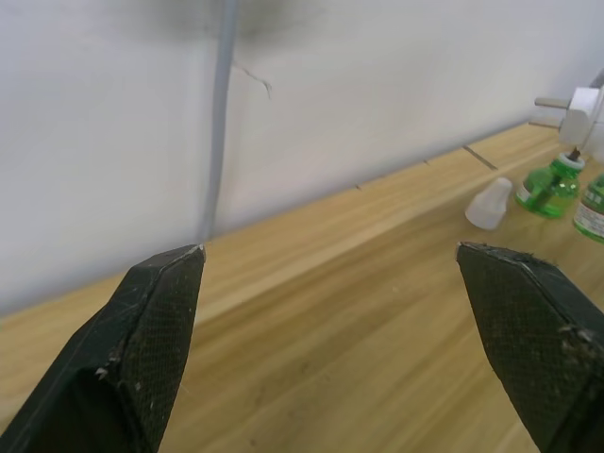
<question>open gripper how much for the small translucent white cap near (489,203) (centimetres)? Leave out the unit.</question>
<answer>2.6</answer>
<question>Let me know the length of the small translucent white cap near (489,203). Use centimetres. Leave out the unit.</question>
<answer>4.4</answer>
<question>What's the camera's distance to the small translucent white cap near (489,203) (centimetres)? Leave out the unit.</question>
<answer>30.1</answer>
